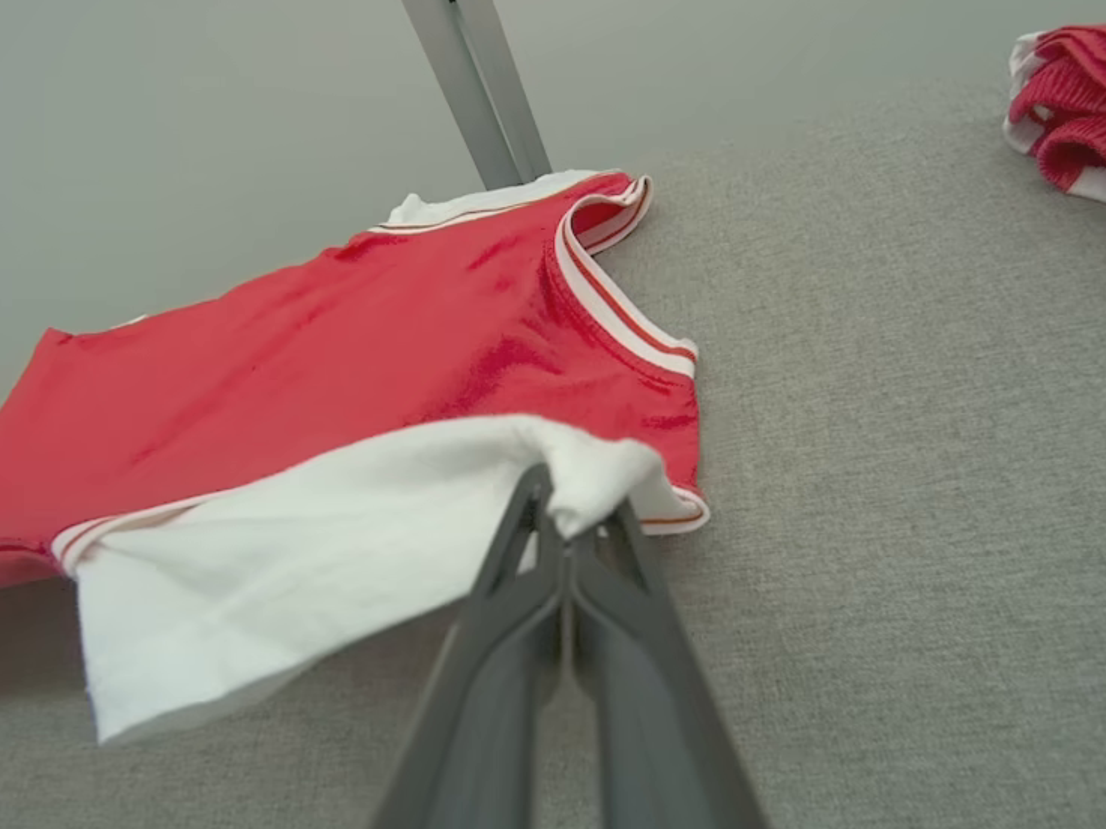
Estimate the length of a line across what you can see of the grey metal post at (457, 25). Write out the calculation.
Physical size ≈ 7.6 cm
Edge pixels: (420, 41), (495, 10)
Size in the image = √((495 - 420)² + (41 - 10)²) = 81 px
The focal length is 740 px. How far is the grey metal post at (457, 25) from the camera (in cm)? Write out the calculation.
Depth = focal length × physical size / size in the image = 740 × 7.6 / 81 = 69.4 cm
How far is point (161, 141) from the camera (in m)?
0.770
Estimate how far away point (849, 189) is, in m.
0.325
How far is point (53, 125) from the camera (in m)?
0.766
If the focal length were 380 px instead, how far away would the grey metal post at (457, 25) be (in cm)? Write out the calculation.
Depth = focal length × physical size / size in the image = 380 × 7.6 / 81 = 35.7 cm
